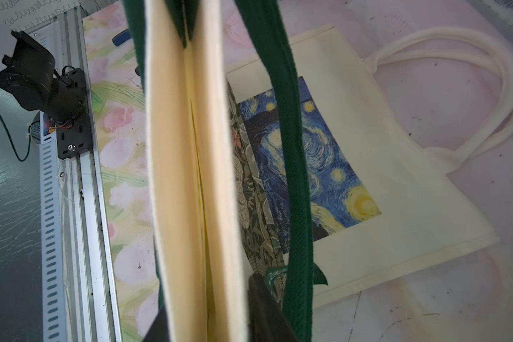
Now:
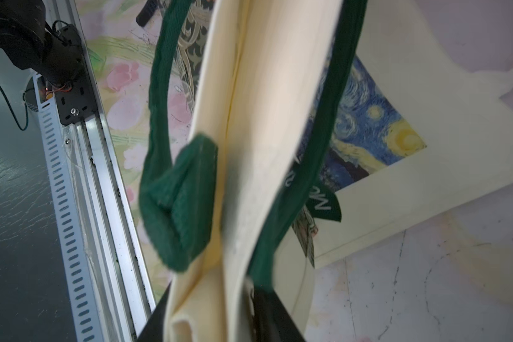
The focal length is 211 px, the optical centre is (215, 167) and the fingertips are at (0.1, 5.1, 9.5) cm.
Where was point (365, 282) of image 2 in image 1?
[320, 341]
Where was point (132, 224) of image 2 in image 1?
[110, 260]
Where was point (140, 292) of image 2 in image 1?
[109, 329]
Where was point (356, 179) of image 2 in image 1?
[316, 238]
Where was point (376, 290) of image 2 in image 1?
out of view
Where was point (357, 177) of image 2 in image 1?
[317, 236]
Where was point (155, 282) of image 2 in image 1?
[123, 320]
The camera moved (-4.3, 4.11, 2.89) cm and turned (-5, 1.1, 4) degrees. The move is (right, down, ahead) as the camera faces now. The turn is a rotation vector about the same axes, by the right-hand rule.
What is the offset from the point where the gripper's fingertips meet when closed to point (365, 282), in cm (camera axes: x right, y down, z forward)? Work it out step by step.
Same point in image 1: (320, 341)
Lens distortion: small
With the camera's turn undone = (320, 341) rotated by (5, -1.1, -4) degrees = (319, 304)
Parallax in x = 319 - 365 = -46 px
Pixels from centre = 319 - 215 = 104 px
Depth = (focal length * move right - pixels from centre * move ahead) / parallax = (211 * (-4.3) - 104 * 2.89) / (-46) = (-907.3 - 300.56) / (-46) = -1207.86 / (-46) = 26.3 cm
Right of the camera ~ 18.7 cm
Down from the camera ~ 13.4 cm
From the fingertips = (right, down, depth) - fingertips = (18.7, 13.4, 26.3) - (0.1, 5.1, 9.5) = (18.6, 8.3, 16.8) cm
Between the fingers? no
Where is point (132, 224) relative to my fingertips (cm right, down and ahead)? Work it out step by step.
Same point in image 1: (110, 260)
Lens distortion: small, but non-square pixels can throw off triangulation
Estimated depth ~ 32.8 cm
Right of the camera ~ -12.9 cm
Down from the camera ~ 8.3 cm
From the fingertips = (right, down, depth) - fingertips = (-12.9, 8.3, 32.8) - (0.1, 5.1, 9.5) = (-13.0, 3.2, 23.3) cm
Between the fingers? no
